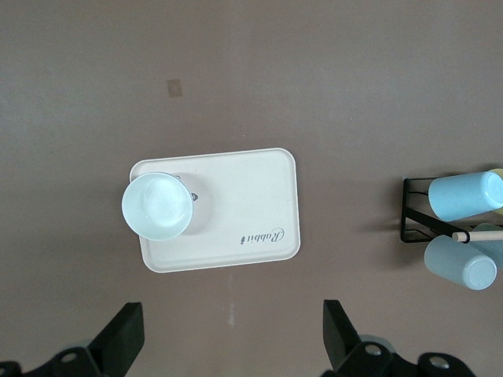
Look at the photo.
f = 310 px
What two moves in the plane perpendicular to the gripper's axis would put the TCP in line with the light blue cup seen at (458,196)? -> It's 12.8 inches right and 1.1 inches up in the gripper's frame.
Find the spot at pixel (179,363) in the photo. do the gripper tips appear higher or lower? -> In the photo, the gripper tips appear higher than the spot at pixel (179,363).
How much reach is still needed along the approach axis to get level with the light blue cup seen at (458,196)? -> 12.1 inches more.
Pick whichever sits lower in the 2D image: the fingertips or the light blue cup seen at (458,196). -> The fingertips are lower in the 2D image.
